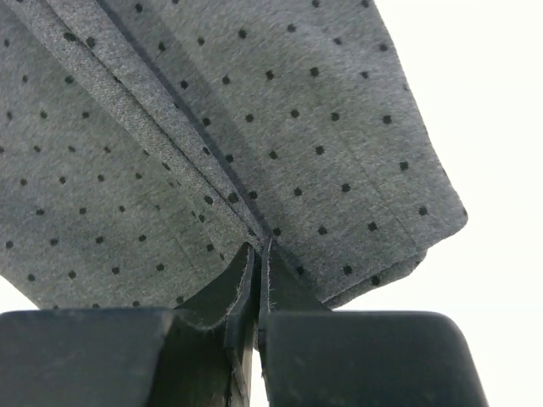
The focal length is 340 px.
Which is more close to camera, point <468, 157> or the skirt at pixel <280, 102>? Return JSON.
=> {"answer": "skirt at pixel <280, 102>"}
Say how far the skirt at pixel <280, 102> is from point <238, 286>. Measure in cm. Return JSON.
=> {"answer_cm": 8.7}
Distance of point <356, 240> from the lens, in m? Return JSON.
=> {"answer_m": 0.146}
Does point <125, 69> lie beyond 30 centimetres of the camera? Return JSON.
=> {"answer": false}
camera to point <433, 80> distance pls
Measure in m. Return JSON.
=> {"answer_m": 0.173}
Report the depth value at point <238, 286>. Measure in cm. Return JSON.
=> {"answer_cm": 9.3}
